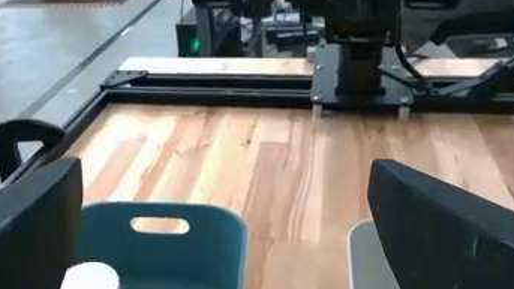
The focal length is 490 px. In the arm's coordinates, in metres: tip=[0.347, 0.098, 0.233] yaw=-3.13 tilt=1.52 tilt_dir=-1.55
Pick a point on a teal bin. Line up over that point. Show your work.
Teal bin: at (180, 271)
Going straight down, the gripper lands: below the picture
Gap right in the picture ≈ -0.045 m
Gap up in the picture ≈ 0.217 m
Picture right, in the arm's axes = (cos(yaw), sin(yaw)) = (cos(-3.13), sin(-3.13)) = (-1.000, -0.012)
Picture up, in the arm's axes = (-sin(yaw), cos(yaw)) = (0.012, -1.000)
Move = gap right · picture right + gap up · picture up = -0.045 · (-1.000, -0.012) + 0.217 · (0.012, -1.000) = (0.048, -0.216) m
Goal = tip + move = (0.347, 0.098) + (0.048, -0.216) = (0.395, -0.118) m
Distance to move = √(0.048² + (-0.216)²) = 0.221 m
Lined up before moving (within 0.02 m)? 0.221 ≥ 0.02, so no
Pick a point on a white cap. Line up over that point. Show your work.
White cap: at (90, 288)
Going straight down, the gripper lands: below the picture
Gap right in the picture ≈ -0.096 m
Gap up in the picture ≈ 0.148 m
Picture right, in the arm's axes = (cos(yaw), sin(yaw)) = (cos(-3.13), sin(-3.13)) = (-1.000, -0.012)
Picture up, in the arm's axes = (-sin(yaw), cos(yaw)) = (0.012, -1.000)
Move = gap right · picture right + gap up · picture up = -0.096 · (-1.000, -0.012) + 0.148 · (0.012, -1.000) = (0.098, -0.147) m
Goal = tip + move = (0.347, 0.098) + (0.098, -0.147) = (0.445, -0.049) m
Distance to move = √(0.098² + (-0.147)²) = 0.177 m
Lined up before moving (within 0.02 m)? 0.177 ≥ 0.02, so no
